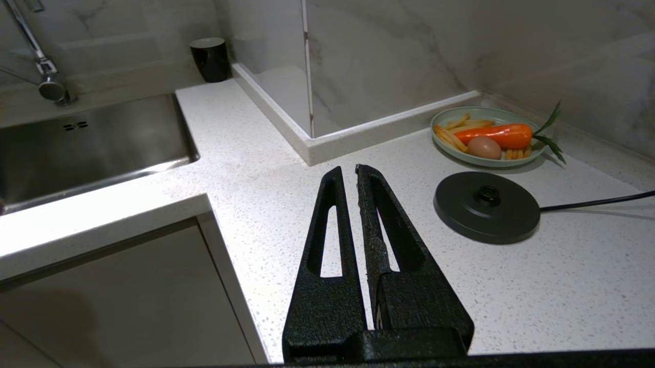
Figure out the depth difference between the counter seen at (266, 168) and the closer black base disc seen at (486, 207)
(a) 42.6 cm
(b) 11.7 cm
(c) 22.3 cm
(d) 6.1 cm
-> (b)
In this picture, how far from the camera is the food plate seen at (488, 136)?
(a) 57.0 cm
(b) 26.7 cm
-> (a)
Where along the depth axis is the surface at (206, 242), counting from the camera?
(a) 61.8 cm
(b) 125.1 cm
(c) 253.4 cm
-> (a)
the surface at (90, 104) or the surface at (501, 222) nearer to camera
(a) the surface at (90, 104)
(b) the surface at (501, 222)
-> (b)
